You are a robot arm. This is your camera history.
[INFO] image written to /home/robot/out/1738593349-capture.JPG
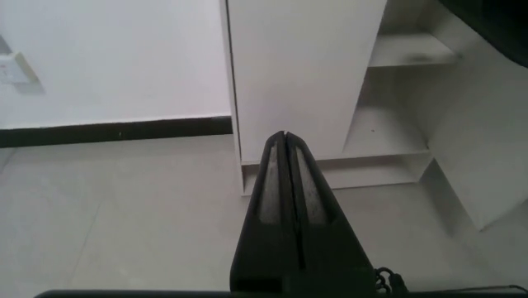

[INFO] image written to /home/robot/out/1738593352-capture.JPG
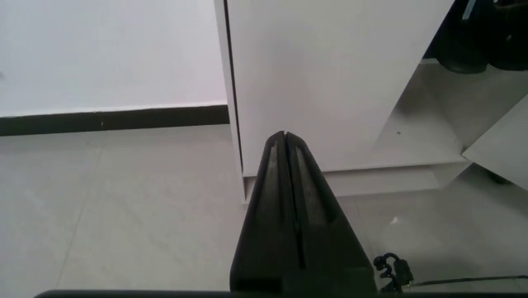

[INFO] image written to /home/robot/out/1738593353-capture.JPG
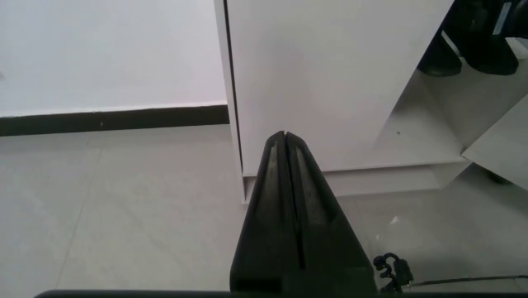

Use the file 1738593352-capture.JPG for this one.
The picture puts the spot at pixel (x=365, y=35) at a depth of 28 cm.
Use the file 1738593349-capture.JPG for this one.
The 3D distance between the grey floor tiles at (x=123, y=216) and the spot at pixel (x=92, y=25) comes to 42 cm.
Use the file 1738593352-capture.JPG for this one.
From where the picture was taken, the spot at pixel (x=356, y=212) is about 57 cm away.
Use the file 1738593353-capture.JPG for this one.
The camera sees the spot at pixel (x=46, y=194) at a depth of 58 cm.
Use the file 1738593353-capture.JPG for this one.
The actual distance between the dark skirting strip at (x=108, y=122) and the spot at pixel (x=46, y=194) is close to 20 cm.
